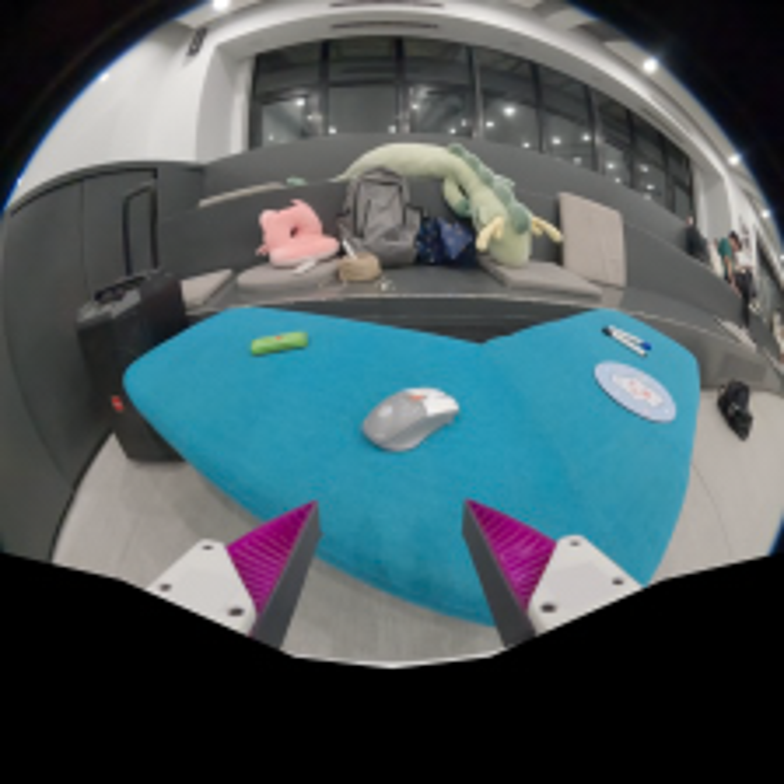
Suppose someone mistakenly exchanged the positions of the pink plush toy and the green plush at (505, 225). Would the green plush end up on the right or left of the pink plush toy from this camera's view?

Left.

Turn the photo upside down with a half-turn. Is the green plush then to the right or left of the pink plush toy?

Left.

